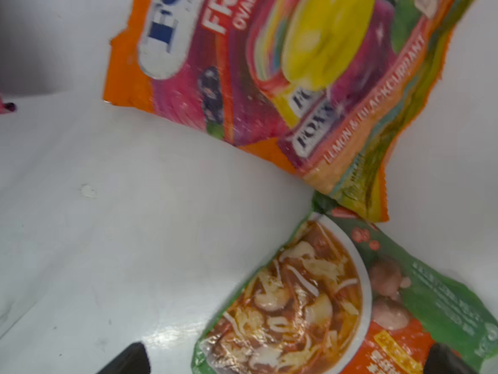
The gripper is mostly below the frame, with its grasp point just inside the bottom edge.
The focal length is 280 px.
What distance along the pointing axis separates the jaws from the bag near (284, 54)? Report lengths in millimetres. 72 millimeters.
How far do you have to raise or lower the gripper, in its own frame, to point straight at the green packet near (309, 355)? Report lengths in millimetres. Down: 51 millimeters.
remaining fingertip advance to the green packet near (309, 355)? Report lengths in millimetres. 38 millimeters.
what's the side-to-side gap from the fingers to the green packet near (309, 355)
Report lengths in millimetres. Right: 15 millimeters.
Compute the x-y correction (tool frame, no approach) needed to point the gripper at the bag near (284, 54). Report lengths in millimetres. Right: 2 millimeters; up: 84 millimeters.
